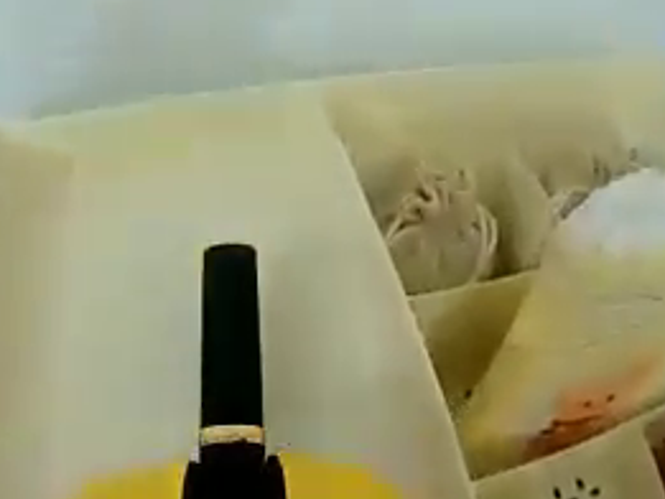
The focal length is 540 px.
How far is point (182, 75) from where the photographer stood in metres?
0.251

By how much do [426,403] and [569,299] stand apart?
57mm

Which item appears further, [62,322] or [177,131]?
[177,131]

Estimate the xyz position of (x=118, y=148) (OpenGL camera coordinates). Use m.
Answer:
(-0.081, 0.039, -0.192)

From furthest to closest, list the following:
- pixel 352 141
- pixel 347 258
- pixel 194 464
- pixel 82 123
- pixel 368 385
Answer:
pixel 352 141
pixel 82 123
pixel 347 258
pixel 368 385
pixel 194 464

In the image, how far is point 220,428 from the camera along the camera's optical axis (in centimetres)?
10.8

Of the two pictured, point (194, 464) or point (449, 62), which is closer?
point (194, 464)

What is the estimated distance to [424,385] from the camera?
13.4 centimetres

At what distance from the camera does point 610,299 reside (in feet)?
0.506

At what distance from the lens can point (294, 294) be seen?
15.5 cm

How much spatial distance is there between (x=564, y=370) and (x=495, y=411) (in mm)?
31

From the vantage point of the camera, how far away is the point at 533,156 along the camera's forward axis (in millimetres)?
251

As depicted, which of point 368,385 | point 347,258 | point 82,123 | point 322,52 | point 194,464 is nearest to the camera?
point 194,464

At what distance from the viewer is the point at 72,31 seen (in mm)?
215

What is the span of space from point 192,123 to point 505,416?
16.4 centimetres

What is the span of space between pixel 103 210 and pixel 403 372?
116mm

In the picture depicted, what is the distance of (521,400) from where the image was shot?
0.187 meters

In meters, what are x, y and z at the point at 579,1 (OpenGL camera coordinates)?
(0.157, 0.143, -0.276)

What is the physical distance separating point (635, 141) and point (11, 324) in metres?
0.296

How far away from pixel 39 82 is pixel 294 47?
0.131 m

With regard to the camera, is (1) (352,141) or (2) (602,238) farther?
(1) (352,141)

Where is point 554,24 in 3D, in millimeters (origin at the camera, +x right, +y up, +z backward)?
(139, 130, -285)

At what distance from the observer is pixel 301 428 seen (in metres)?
0.131
